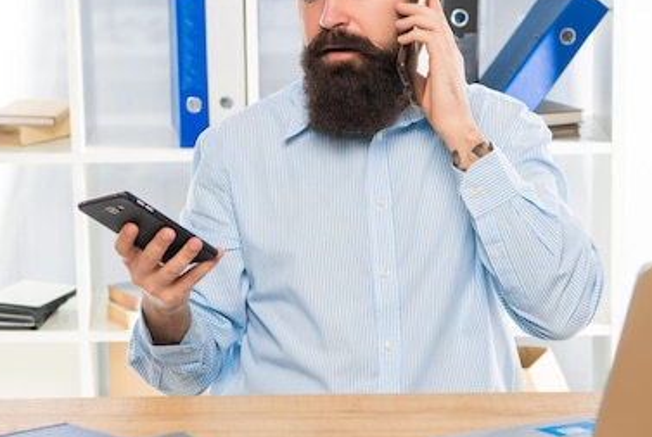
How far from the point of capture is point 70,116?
3354mm

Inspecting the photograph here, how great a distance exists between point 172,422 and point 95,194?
1.97 metres

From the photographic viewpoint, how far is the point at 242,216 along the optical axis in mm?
2279

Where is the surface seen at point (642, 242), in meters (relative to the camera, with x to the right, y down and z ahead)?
(0.79, 0.06, 3.73)

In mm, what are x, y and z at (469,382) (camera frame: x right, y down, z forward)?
(211, 242, 2202)

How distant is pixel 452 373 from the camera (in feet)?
7.24

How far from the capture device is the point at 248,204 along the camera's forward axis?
89.9 inches

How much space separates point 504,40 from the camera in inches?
145

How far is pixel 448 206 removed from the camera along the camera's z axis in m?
2.24

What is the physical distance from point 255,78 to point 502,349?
1.19m

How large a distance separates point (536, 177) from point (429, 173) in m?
0.16

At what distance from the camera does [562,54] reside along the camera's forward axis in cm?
324

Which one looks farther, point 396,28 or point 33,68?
point 33,68

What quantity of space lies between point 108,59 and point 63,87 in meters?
0.13

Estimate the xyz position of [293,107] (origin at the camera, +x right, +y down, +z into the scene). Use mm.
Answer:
(-52, -175, 2338)

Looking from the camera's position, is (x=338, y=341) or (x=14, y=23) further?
(x=14, y=23)

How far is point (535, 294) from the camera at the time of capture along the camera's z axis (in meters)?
2.14

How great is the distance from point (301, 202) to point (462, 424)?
636 millimetres

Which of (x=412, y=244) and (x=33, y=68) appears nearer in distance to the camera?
(x=412, y=244)

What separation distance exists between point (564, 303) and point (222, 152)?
58 centimetres

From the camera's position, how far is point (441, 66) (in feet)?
7.24
